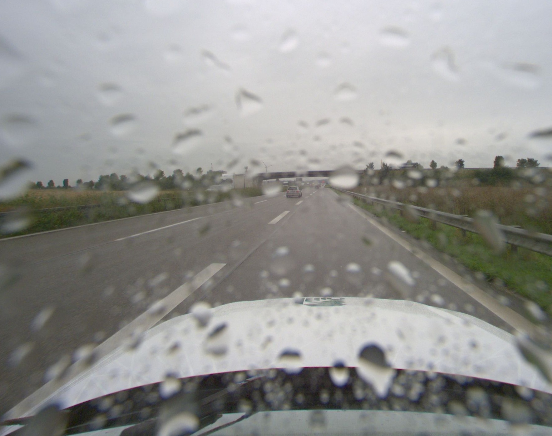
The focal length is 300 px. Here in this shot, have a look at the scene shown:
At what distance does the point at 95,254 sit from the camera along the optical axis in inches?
302

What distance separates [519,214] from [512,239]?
639 centimetres

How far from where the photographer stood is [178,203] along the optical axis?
875 inches

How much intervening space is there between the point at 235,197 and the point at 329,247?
2934 cm

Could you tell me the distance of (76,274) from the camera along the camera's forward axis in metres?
5.97

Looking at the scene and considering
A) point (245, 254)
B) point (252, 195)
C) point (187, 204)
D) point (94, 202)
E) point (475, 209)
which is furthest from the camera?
point (252, 195)

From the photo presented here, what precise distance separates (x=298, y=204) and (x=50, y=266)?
756 inches

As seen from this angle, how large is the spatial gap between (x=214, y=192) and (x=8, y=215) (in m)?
20.7

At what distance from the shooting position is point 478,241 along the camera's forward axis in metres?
6.91

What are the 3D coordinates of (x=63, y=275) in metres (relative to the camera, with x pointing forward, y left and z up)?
(6.06, 3.68, -0.96)

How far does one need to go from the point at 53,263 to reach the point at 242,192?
33.7 metres

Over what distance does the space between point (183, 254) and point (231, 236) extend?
7.63 feet

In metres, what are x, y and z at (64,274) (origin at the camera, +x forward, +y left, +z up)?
(6.18, 3.73, -0.94)

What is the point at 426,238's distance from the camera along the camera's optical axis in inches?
306

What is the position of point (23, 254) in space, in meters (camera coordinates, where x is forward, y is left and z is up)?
(8.13, 5.83, -0.76)

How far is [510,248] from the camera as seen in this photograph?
535 cm

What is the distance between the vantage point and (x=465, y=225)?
647 cm

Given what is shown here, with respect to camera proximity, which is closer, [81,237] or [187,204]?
[81,237]

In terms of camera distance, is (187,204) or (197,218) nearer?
(197,218)

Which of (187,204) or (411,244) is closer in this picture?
(411,244)

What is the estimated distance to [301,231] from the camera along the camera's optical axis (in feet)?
33.7

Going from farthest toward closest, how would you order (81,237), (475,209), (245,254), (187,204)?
1. (187,204)
2. (475,209)
3. (81,237)
4. (245,254)

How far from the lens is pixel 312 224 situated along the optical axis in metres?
11.6
